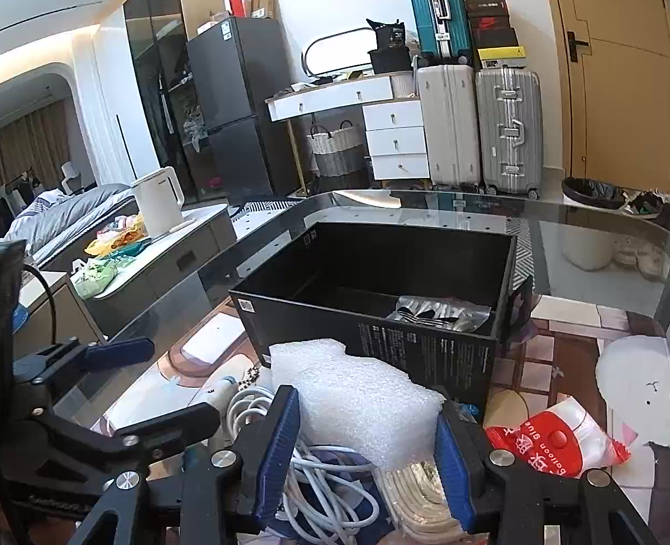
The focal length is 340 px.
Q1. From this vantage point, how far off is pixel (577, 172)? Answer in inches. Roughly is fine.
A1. 70

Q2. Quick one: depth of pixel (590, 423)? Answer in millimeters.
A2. 130

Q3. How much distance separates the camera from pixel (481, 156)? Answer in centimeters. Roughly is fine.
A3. 169

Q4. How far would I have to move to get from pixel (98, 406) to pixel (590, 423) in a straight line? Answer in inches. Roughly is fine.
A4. 16

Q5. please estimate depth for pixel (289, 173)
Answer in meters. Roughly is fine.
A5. 2.40

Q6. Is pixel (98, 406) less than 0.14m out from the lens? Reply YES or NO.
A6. NO

